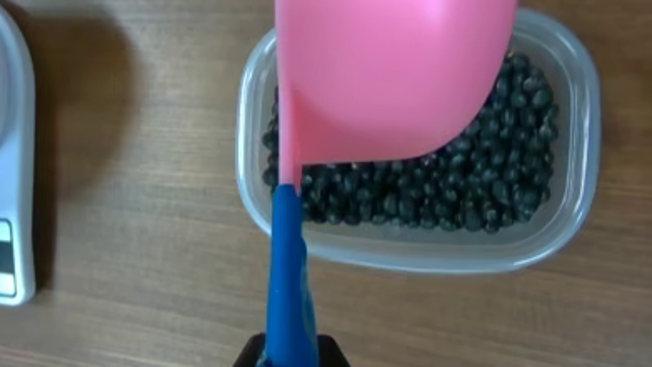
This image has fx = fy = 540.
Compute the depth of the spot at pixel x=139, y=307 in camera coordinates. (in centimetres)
36.0 cm

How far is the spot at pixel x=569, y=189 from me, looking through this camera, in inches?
9.3 in

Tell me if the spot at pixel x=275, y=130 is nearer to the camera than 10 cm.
no

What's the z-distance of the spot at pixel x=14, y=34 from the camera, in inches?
13.6 in

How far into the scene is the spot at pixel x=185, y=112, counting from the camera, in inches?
13.6 in

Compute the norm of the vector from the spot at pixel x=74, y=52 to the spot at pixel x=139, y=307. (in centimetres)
18.0 cm

